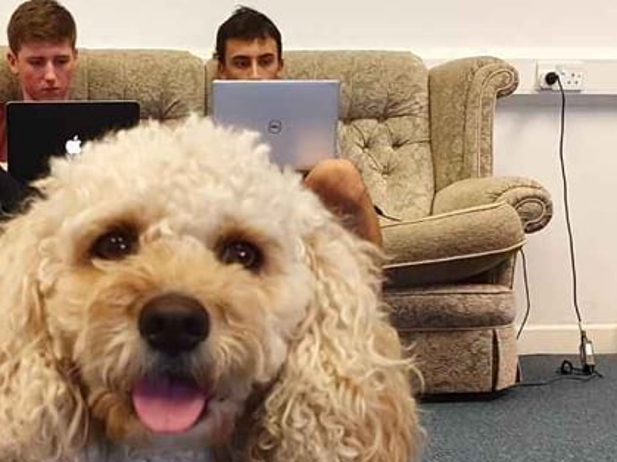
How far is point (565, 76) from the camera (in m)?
3.672
